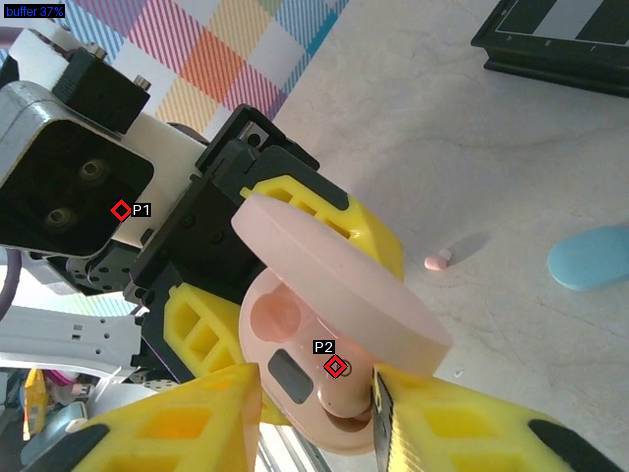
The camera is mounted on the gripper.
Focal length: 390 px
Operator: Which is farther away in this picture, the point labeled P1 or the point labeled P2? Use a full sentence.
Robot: Comparing the point labeled P2 and the point labeled P1, the more distant object is the point labeled P1.
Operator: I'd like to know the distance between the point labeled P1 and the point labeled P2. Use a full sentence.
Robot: The estimated distance from the point labeled P2 to the point labeled P1 is 85mm.
